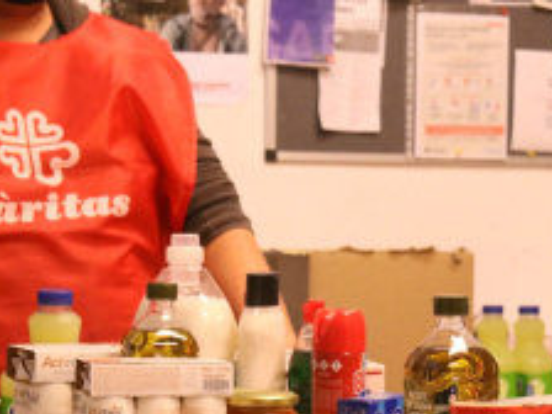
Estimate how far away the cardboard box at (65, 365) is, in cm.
157.3
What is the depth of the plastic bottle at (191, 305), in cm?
177.6
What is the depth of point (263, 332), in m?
1.72
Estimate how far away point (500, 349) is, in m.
3.23
